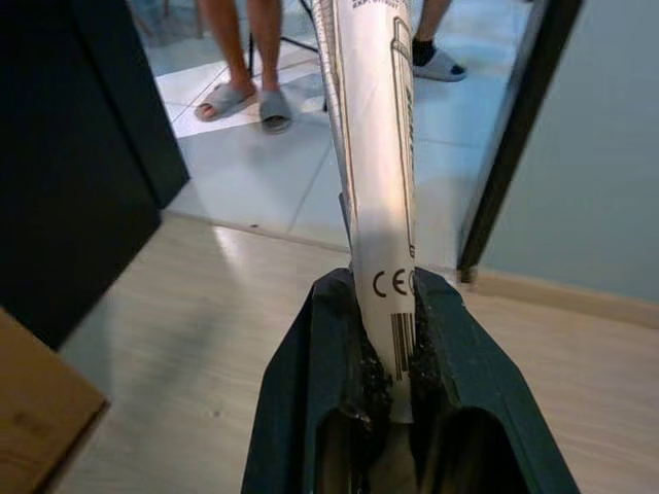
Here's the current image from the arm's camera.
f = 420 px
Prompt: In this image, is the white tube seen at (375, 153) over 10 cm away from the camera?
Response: no

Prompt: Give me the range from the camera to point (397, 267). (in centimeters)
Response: 6.7 cm, roughly.

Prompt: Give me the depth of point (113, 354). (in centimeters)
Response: I'd say 84.9 cm.

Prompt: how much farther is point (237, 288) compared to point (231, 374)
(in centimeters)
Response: It's 12.6 cm deeper.

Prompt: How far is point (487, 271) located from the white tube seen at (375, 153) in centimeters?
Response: Somewhere around 87.5 cm.

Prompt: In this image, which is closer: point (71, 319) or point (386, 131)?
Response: Point (386, 131) is closer.

